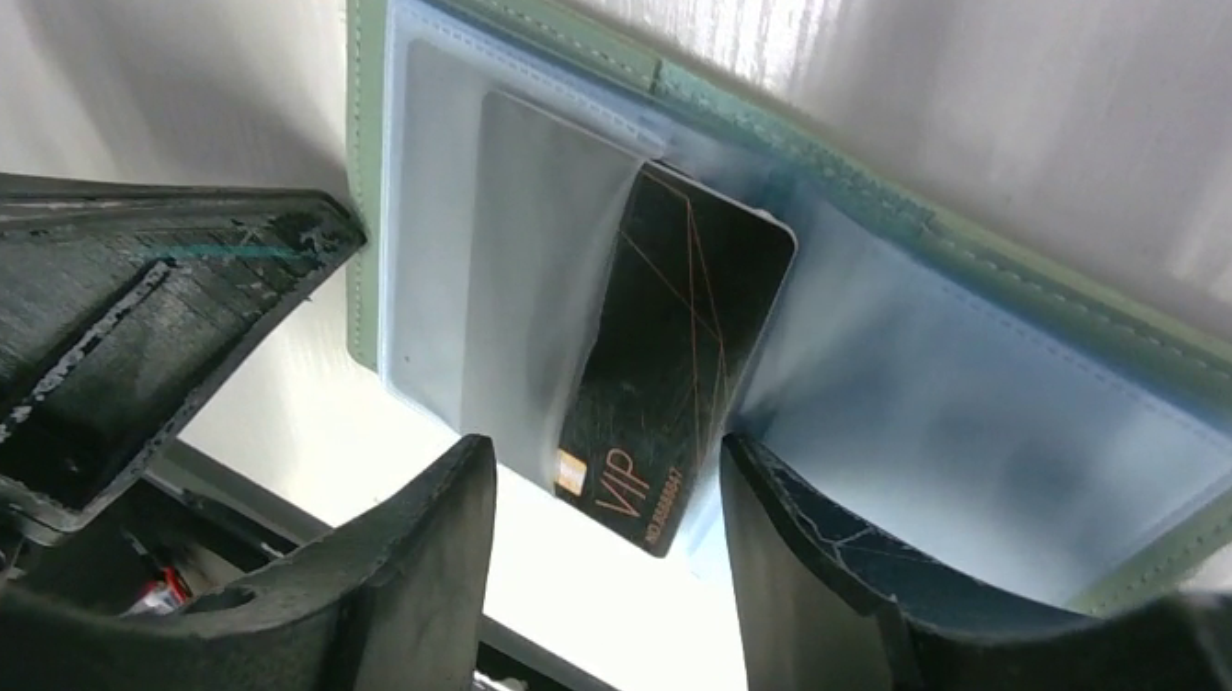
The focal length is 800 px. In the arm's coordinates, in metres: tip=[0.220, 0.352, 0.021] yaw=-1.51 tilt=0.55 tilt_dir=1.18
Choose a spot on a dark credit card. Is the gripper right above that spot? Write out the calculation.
Dark credit card: at (703, 254)
Spot straight below the gripper: (616, 437)
Gap right in the image ~ 0.014 m
Gap up in the image ~ 0.043 m
Image right, in the arm's axes = (cos(yaw), sin(yaw)) = (cos(-1.51), sin(-1.51)) = (0.061, -0.998)
Image up, in the arm's axes = (-sin(yaw), cos(yaw)) = (0.998, 0.061)
Move = gap right * image right + gap up * image up = 0.014 * (0.061, -0.998) + 0.043 * (0.998, 0.061) = (0.044, -0.011) m
Target = tip + move = (0.220, 0.352) + (0.044, -0.011) = (0.264, 0.341) m
Distance to move = sqrt(0.044**2 + (-0.011)**2) = 0.045 m
Lined up (within 0.02 m)? 0.045 >= 0.02, so no
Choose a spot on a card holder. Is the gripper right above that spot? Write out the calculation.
Card holder: at (1045, 430)
Spot straight below the gripper: (616, 437)
Gap right in the image ~ 0.068 m
Gap up in the image ~ 0.027 m
Image right, in the arm's axes = (cos(yaw), sin(yaw)) = (cos(-1.51), sin(-1.51)) = (0.061, -0.998)
Image up, in the arm's axes = (-sin(yaw), cos(yaw)) = (0.998, 0.061)
Move = gap right * image right + gap up * image up = 0.068 * (0.061, -0.998) + 0.027 * (0.998, 0.061) = (0.031, -0.066) m
Target = tip + move = (0.220, 0.352) + (0.031, -0.066) = (0.251, 0.286) m
Distance to move = sqrt(0.031**2 + (-0.066)**2) = 0.073 m
Lined up (within 0.02 m)? 0.073 >= 0.02, so no
